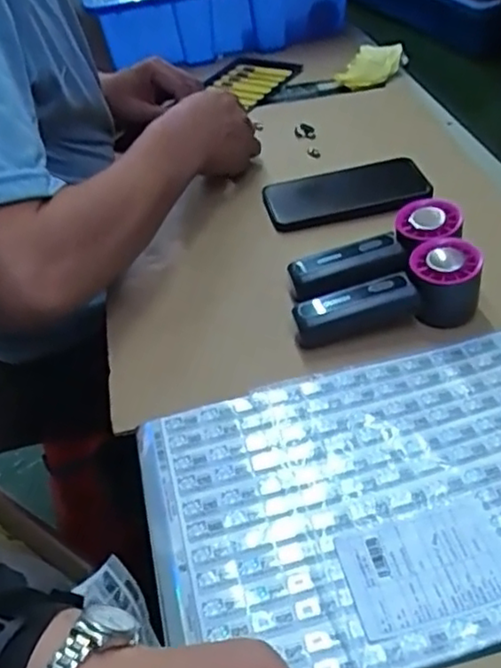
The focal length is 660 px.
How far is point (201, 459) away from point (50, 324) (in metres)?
0.35

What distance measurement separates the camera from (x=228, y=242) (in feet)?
2.23

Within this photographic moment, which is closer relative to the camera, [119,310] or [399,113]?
[119,310]

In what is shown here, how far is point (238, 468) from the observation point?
1.524 feet

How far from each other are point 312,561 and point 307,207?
15.83 inches

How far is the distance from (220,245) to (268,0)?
20.24 inches

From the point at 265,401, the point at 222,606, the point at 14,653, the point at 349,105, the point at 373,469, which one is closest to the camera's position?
the point at 14,653

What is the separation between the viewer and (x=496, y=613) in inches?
14.53

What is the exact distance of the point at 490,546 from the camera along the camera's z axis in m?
0.40

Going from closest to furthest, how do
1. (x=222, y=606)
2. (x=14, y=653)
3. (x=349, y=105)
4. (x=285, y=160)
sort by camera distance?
(x=14, y=653) → (x=222, y=606) → (x=285, y=160) → (x=349, y=105)

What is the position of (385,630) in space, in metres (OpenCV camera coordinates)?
(0.078, 0.172, 0.371)

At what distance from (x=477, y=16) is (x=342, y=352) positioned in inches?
26.83

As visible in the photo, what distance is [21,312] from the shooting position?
74.7 centimetres

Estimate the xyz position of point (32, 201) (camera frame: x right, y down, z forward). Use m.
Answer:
(-0.160, -0.097, 0.499)

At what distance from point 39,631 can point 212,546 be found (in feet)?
0.46

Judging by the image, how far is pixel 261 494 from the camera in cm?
44.8

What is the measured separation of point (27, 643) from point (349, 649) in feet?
0.57

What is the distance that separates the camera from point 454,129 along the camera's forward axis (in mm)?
817

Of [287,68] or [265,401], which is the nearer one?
[265,401]

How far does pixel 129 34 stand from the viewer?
1011 millimetres

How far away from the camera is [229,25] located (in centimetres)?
104.3

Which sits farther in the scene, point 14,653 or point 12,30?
point 12,30

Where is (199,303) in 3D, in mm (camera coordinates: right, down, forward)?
(-48, -28, 625)
